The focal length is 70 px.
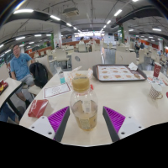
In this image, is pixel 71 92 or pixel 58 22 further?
pixel 58 22

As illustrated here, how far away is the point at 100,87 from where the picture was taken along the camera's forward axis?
39.9cm

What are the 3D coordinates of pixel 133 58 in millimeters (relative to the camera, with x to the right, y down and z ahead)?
(634, -325, 748)

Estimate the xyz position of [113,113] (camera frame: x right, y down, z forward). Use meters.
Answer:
(0.050, 0.050, 0.111)

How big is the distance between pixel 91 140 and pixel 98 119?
8.6 cm

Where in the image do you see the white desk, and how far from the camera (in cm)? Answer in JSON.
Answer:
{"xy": [127, 91], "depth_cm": 33.8}

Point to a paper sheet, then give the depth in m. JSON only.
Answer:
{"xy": [57, 90], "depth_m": 0.414}

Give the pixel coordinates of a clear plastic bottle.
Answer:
(83, 109)

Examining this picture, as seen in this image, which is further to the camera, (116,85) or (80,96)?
(116,85)

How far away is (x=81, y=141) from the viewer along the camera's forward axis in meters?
0.173

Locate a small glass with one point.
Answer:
(154, 92)

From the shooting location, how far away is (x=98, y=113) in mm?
264

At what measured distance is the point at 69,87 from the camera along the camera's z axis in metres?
0.424

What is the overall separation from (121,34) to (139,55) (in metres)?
5.403

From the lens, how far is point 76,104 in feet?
0.452

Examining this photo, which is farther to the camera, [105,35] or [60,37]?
[105,35]

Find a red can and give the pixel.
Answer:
(157, 71)

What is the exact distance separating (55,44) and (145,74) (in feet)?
23.646

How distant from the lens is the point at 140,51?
4.452ft

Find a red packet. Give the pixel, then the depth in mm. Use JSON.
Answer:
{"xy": [38, 107], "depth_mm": 267}

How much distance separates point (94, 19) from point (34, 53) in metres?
6.019

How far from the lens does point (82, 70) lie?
2.761ft

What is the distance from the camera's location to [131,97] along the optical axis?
0.978 ft
